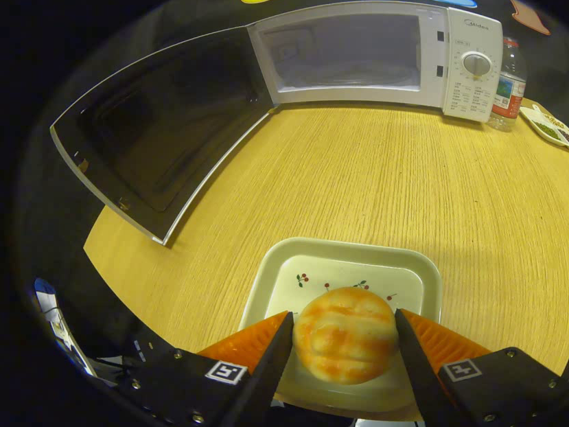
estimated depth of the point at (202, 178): 0.323 m.
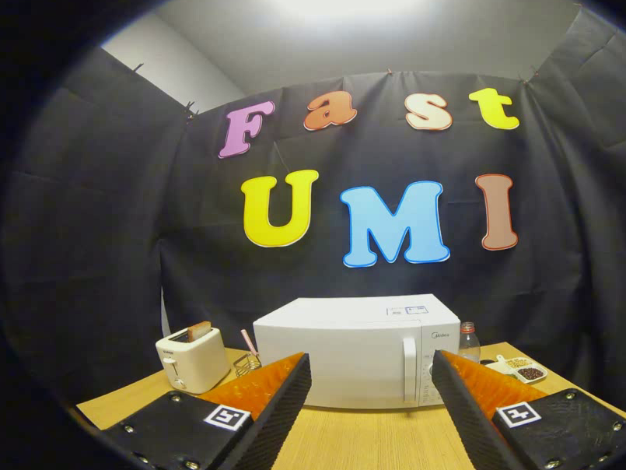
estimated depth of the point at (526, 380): 0.323 m.
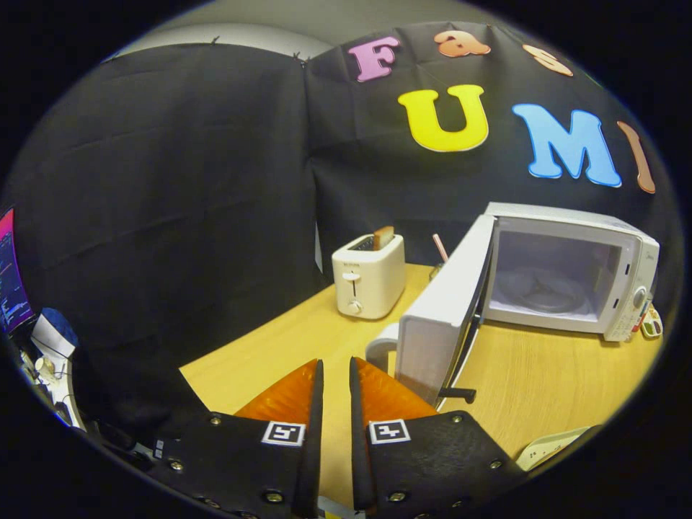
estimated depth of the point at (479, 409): 0.221 m.
